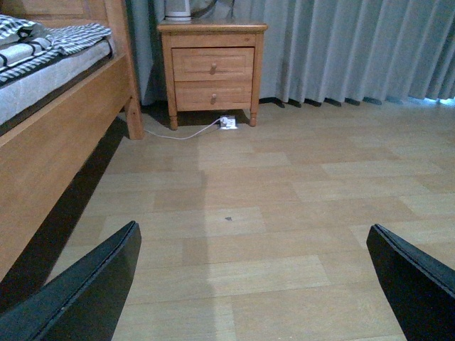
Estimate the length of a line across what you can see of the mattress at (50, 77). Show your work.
Actual size ≈ 5.5 cm
Edges: (44, 67), (57, 88)
Size in the image = √((57 - 44)² + (88 - 67)²) = 25 px
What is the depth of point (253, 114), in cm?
148.1
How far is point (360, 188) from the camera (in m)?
1.033
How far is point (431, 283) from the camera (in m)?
0.073
